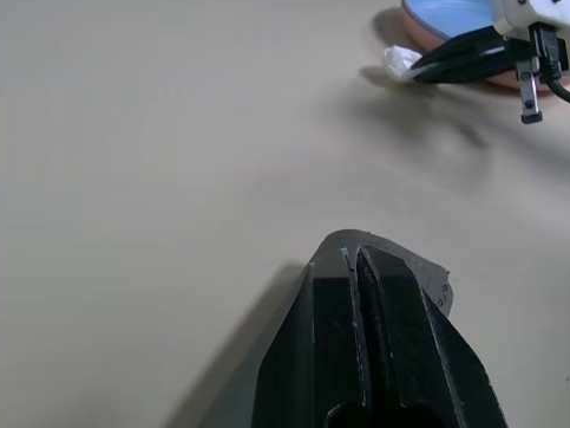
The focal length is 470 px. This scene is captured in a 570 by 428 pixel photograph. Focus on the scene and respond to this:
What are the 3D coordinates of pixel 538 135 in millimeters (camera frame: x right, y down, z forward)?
(196, -61, 349)

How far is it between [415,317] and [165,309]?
139 mm

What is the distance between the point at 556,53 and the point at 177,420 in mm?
267

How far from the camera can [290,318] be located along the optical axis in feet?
0.24

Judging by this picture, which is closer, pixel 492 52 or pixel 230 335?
pixel 230 335

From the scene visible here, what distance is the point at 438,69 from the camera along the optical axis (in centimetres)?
32.9

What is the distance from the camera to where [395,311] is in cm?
6.9

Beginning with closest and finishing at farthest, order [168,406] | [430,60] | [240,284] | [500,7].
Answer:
[168,406], [240,284], [500,7], [430,60]

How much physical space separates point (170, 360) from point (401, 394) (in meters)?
0.13

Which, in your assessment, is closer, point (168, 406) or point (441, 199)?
point (168, 406)

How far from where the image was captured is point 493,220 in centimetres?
26.3

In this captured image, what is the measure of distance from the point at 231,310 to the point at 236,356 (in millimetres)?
22

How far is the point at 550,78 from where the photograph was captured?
0.26 meters

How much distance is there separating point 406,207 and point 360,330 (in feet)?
0.66

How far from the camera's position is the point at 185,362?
17.3 cm

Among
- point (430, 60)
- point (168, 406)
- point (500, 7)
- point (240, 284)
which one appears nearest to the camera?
point (168, 406)

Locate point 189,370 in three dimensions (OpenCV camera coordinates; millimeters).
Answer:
(-35, 57, 171)

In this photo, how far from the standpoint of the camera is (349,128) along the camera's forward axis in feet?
1.02

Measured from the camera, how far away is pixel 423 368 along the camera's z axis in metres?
0.06

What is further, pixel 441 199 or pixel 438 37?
pixel 438 37

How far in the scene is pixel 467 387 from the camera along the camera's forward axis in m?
0.06

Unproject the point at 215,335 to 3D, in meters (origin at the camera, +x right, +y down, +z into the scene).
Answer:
(-0.027, 0.048, 0.183)

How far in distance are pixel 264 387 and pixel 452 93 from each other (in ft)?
1.19
